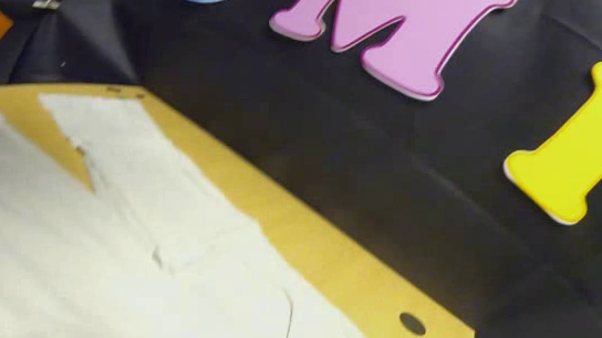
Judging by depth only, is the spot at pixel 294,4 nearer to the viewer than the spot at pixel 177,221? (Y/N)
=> N
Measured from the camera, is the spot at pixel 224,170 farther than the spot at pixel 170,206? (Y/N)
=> Y
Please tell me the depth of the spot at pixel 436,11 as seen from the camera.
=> 49.8 centimeters
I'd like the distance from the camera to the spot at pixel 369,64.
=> 57.2 centimeters
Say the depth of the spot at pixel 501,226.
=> 50.0 centimeters
